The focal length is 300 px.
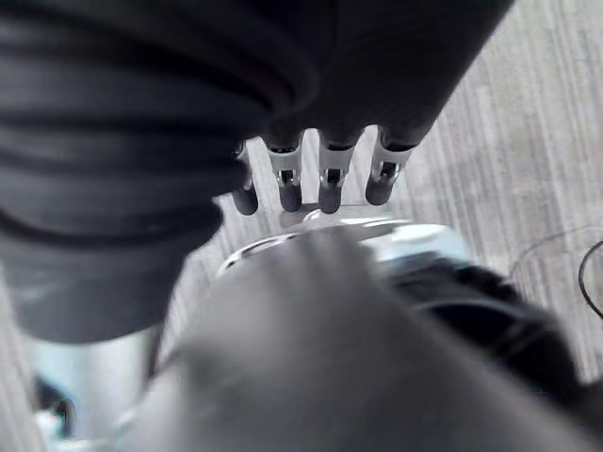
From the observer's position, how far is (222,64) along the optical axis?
0.049 m

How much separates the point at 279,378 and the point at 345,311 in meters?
0.040

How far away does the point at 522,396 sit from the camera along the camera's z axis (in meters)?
0.108

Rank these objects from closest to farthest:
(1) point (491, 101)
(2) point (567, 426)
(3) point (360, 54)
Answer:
1. (3) point (360, 54)
2. (2) point (567, 426)
3. (1) point (491, 101)

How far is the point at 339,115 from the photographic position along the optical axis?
0.082 metres

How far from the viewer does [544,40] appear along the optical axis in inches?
20.90

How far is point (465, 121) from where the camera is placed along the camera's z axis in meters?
0.568

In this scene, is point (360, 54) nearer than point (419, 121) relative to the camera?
Yes

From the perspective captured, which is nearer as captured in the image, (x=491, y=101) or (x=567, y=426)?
(x=567, y=426)

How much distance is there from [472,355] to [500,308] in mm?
59

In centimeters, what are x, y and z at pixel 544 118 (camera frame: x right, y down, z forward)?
(47.0, -22.3, 54.2)

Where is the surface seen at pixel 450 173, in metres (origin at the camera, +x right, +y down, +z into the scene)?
(0.319, -0.130, 0.581)

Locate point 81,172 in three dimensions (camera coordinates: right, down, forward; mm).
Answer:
(-33, -11, 47)

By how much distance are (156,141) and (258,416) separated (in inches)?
2.46

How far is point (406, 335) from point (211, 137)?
9.9cm

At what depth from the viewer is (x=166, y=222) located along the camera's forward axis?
61 mm

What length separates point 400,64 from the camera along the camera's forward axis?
0.066m

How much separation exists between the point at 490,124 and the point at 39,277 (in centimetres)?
69.9

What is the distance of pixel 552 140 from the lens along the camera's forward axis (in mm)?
542

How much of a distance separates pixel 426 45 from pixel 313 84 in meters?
0.024

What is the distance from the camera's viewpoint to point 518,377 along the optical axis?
0.151 meters

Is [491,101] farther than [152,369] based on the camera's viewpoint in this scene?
Yes

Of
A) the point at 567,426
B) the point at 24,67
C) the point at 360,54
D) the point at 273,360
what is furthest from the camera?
the point at 567,426
